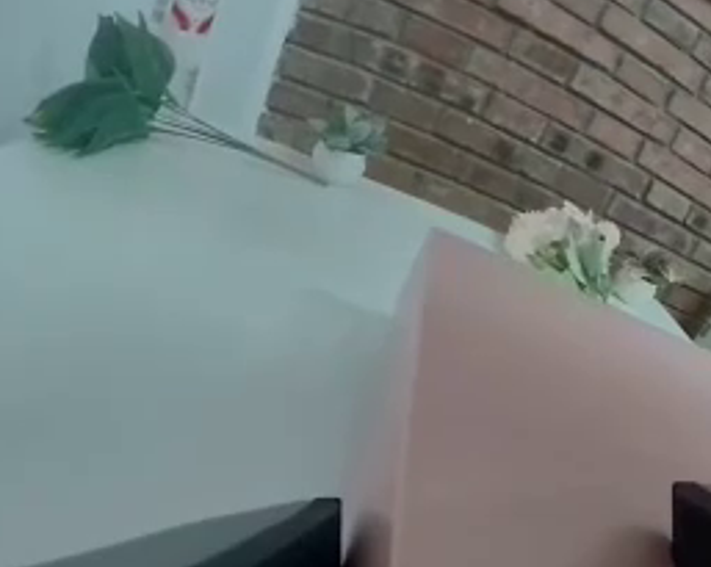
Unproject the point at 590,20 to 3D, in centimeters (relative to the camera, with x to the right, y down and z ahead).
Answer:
(36.5, -46.4, 57.1)

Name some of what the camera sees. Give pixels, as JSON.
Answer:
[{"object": "leafy green sprig", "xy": [103, 100]}]

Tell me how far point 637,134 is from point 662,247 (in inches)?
10.18

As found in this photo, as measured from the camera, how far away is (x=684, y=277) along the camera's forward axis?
2.400ft

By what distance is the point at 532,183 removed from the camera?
28.25 inches

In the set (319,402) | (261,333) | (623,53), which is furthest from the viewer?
(623,53)

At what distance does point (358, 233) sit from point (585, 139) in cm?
52.3

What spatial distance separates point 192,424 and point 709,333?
988 millimetres

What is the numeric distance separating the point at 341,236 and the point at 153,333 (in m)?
0.200

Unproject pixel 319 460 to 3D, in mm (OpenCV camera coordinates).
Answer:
(-20, 82, 195)

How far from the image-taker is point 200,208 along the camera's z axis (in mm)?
356

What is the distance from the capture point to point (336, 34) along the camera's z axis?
67.3 centimetres

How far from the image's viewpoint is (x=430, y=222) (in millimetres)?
501

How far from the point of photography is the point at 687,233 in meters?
0.688

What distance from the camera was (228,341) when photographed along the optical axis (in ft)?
0.801

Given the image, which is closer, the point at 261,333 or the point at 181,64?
the point at 261,333

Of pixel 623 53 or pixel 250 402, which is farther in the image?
pixel 623 53

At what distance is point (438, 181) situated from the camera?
750 mm
